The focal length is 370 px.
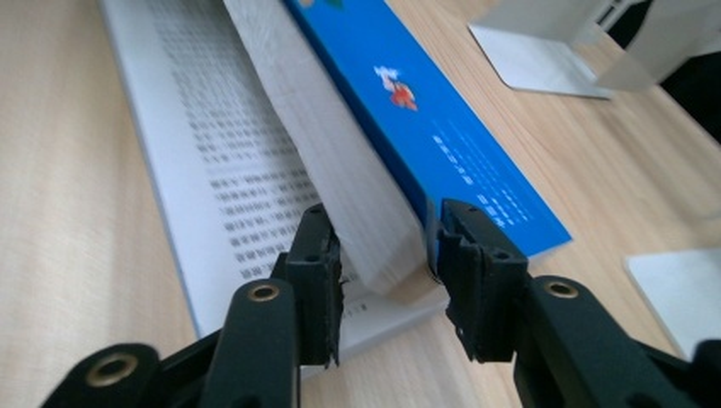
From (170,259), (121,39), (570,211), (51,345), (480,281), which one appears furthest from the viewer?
(570,211)

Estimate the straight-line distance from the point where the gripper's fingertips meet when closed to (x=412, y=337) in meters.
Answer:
0.069

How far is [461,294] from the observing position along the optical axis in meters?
0.086

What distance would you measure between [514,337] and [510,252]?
0.018m

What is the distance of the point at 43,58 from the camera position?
0.583ft

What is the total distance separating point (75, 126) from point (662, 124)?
0.466 meters

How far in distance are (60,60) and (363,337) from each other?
196 mm

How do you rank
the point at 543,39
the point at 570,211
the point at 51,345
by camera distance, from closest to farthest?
the point at 51,345 → the point at 570,211 → the point at 543,39

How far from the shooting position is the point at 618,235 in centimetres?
24.1

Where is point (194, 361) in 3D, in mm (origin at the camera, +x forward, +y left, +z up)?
(63, 28, -27)

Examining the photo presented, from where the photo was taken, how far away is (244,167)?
177mm

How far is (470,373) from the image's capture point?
0.157 m

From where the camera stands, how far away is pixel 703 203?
0.978 ft

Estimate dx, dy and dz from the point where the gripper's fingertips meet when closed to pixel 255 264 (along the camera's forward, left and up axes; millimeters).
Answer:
(37, 51, -18)

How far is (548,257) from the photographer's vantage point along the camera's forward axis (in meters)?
0.209

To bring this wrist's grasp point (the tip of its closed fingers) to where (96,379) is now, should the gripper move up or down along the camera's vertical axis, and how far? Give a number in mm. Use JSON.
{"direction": "down", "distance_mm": 19}

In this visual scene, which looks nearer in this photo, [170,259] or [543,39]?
[170,259]

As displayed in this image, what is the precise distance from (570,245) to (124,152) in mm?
243

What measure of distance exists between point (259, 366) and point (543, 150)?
0.269 m

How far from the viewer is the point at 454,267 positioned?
90mm

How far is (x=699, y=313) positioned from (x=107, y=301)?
12.14 inches

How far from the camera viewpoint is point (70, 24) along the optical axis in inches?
7.69

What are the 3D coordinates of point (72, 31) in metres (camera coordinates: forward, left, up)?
(0.193, 0.151, 0.091)

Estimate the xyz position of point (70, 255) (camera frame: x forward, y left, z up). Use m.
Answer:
(0.134, 0.105, -0.019)

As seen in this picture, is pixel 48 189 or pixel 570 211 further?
pixel 570 211

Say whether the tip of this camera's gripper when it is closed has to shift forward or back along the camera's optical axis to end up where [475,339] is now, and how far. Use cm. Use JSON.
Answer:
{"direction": "back", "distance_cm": 3.4}

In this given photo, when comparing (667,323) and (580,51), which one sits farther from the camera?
(580,51)
